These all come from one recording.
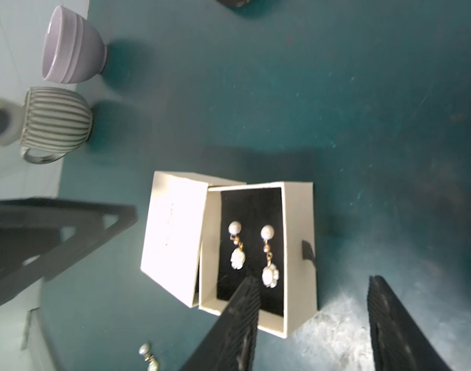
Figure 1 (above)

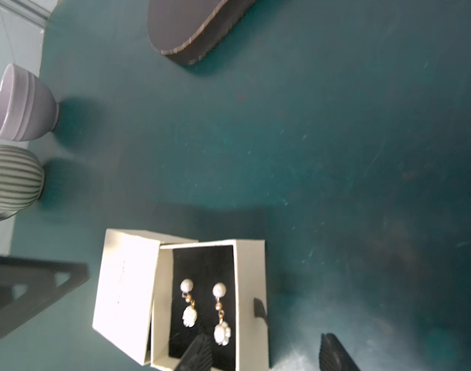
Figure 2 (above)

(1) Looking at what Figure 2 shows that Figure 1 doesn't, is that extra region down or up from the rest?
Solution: Up.
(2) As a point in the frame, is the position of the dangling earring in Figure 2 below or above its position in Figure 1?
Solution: Below.
